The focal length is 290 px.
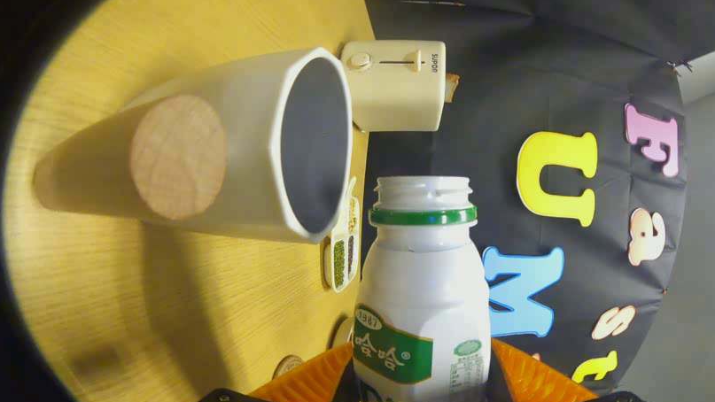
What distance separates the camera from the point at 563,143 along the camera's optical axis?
2.290 feet

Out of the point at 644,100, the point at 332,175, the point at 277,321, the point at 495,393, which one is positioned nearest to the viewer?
the point at 495,393

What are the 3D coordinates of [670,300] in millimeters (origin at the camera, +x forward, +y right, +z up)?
(574, 1235, -441)

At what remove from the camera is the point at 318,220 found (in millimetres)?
122

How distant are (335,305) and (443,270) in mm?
436

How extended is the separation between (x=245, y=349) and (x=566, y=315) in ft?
3.127

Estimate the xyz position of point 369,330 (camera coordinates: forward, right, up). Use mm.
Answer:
(93, 2, -52)

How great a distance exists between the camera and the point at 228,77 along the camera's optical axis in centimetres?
8.3

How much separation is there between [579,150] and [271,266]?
0.892m

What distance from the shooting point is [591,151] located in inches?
26.53

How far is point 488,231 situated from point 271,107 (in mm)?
792

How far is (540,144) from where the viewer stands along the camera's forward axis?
2.350 feet

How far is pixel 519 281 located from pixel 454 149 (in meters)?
0.490

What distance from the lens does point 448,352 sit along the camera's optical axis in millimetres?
81

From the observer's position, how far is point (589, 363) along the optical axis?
0.661m

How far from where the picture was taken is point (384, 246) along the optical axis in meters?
0.097

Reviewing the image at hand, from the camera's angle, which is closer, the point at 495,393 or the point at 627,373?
the point at 495,393

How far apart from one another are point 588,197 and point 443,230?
2.922 feet

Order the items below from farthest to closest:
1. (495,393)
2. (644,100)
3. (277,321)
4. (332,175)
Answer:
(644,100) > (277,321) > (332,175) > (495,393)

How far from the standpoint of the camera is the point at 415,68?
379mm

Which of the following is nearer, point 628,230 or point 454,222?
point 454,222

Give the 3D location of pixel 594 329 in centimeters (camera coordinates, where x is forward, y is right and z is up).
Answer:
(66.4, 80.8, -51.6)

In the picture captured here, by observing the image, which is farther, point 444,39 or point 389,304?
point 444,39
